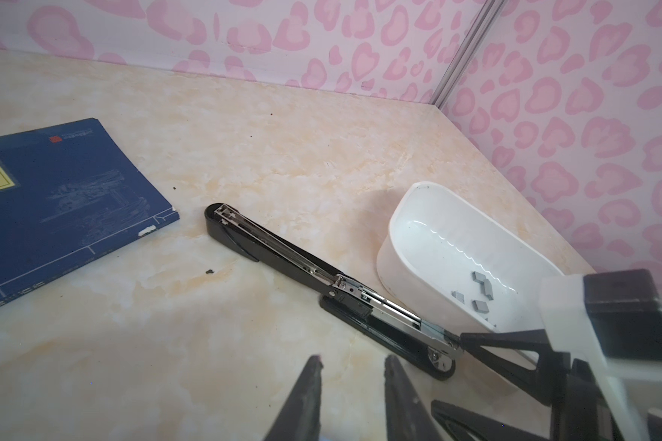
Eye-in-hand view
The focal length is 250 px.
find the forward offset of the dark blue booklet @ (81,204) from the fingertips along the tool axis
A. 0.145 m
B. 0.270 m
A
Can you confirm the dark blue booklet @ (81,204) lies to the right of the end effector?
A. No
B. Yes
A
